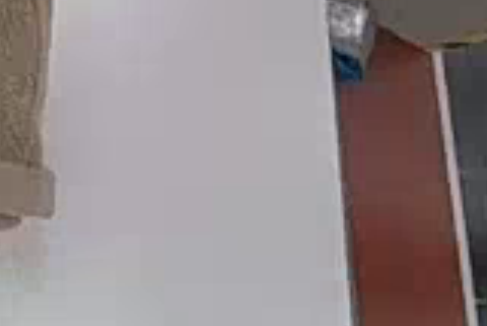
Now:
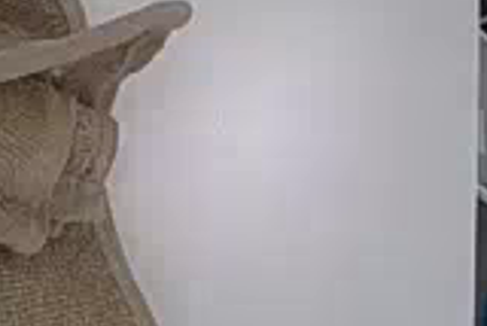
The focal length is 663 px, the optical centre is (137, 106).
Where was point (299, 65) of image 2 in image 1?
out of view
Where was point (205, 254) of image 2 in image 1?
out of view
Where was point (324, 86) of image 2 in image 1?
out of view
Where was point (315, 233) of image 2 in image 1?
out of view
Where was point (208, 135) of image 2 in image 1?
out of view
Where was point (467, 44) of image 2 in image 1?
out of view
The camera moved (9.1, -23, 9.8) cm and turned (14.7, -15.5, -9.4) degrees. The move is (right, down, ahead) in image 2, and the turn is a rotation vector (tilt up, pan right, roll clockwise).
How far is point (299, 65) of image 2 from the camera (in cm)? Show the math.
In image 1: out of view, so can't triangulate
Depth by eye ≈ 36.7 cm
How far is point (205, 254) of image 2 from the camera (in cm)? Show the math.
In image 1: out of view, so can't triangulate
Depth by eye ≈ 29.6 cm
